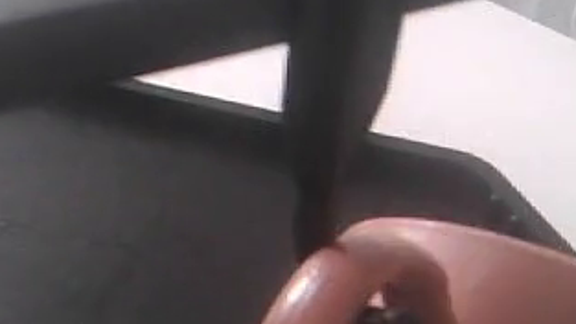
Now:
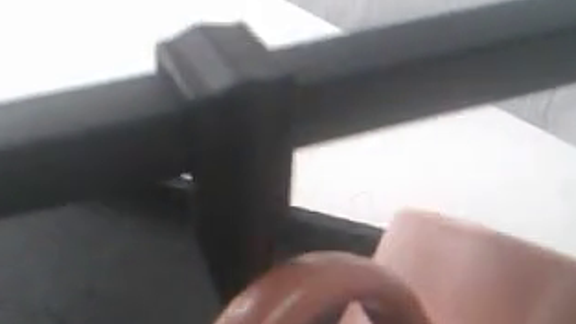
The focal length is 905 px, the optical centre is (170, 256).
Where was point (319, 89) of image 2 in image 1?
out of view
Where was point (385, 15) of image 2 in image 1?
out of view
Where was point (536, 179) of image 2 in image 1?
out of view
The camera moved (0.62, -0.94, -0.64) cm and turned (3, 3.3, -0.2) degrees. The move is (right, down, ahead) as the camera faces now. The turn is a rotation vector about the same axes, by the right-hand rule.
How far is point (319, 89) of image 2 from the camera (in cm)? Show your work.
In image 1: out of view, so can't triangulate
Depth ≈ 10.9 cm
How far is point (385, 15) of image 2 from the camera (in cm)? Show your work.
In image 1: out of view, so can't triangulate
Depth ≈ 84.8 cm
